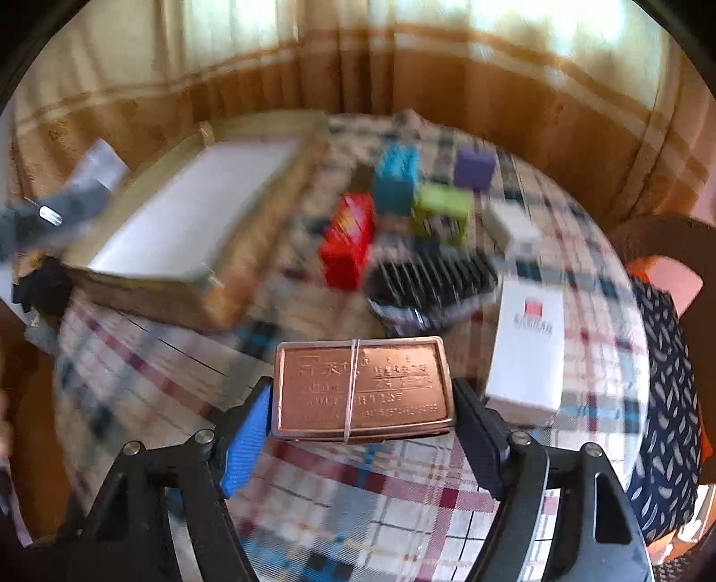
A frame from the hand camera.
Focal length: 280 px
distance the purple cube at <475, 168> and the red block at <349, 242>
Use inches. 6.6
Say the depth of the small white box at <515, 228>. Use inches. 7.0
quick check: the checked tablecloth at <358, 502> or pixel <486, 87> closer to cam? checked tablecloth at <358, 502>
